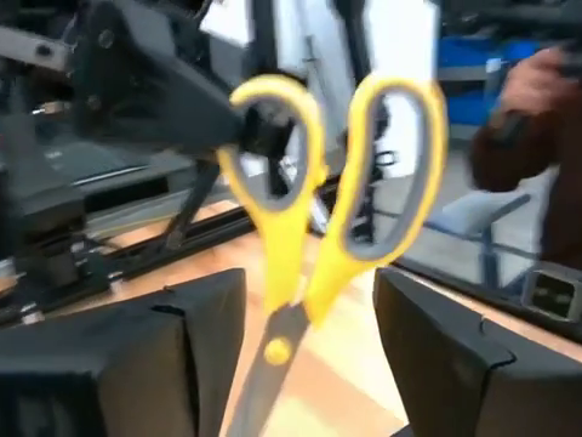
Input: How far does the scissors near column 347, row 259 sit to either side of the jaws?
Output: Right 1.8 cm.
Input: What's the forward offset of the scissors near column 347, row 259 from the fingertips along the tool axis?
Output: Around 3.5 cm.
